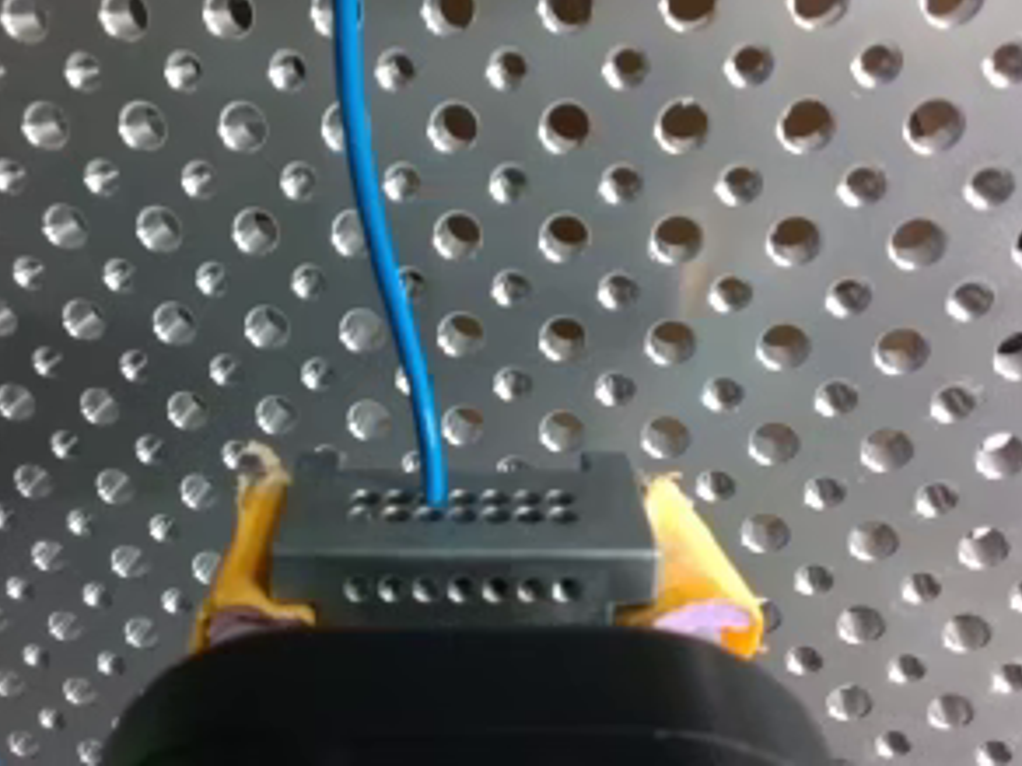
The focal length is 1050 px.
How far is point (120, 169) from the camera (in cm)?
20.5
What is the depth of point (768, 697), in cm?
8.4
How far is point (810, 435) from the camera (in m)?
0.201
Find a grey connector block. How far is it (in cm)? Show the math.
Pixel: (530, 554)
Edge pixels: (274, 540), (652, 540)
Apparent size = 652 - 274 = 378 px
True size: about 4.2 cm
Distance from the camera = focal length * true size / apparent size = 1050 * 4.2 / 378 = 11.7 cm
